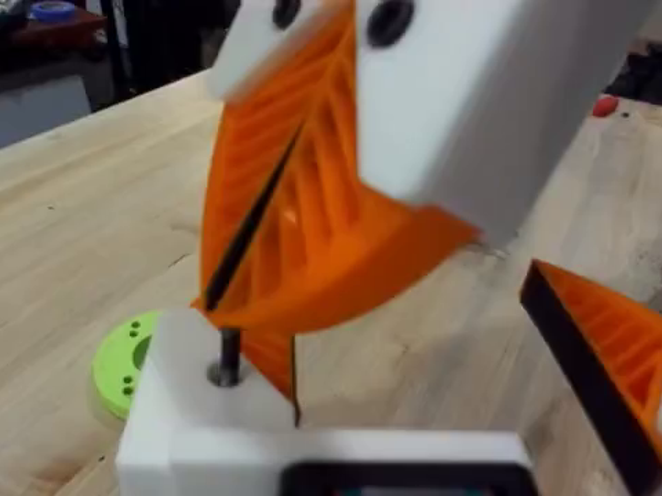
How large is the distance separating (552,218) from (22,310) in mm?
510

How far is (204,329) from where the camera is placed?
133mm

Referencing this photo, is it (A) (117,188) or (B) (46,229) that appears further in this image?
(A) (117,188)

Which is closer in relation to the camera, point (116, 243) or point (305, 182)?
point (305, 182)

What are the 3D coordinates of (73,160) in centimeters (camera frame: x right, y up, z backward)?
(-30.3, 10.3, -57.0)

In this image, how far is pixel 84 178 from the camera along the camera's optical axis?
539mm

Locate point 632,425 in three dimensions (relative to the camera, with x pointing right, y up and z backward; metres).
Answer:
(0.057, -0.034, -0.101)

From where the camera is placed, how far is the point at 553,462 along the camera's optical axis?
1.060ft

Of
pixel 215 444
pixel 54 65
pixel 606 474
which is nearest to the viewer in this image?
pixel 215 444

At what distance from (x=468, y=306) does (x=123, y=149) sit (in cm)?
44.2

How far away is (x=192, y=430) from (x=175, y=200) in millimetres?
449

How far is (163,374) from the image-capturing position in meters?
0.118

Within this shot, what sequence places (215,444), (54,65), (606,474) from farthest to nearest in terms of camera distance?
(54,65)
(606,474)
(215,444)

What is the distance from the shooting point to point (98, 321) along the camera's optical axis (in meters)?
0.375

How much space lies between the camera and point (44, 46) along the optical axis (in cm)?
137.1

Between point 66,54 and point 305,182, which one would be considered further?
point 66,54

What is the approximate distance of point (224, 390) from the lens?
0.378 feet

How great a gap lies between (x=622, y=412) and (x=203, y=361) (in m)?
0.091

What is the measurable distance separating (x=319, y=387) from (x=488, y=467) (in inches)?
10.60

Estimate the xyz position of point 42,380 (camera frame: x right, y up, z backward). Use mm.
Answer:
(-198, -91, -328)

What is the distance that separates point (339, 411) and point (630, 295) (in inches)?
11.47

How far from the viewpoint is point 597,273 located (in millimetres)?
481

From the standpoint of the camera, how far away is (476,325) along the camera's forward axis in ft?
1.351
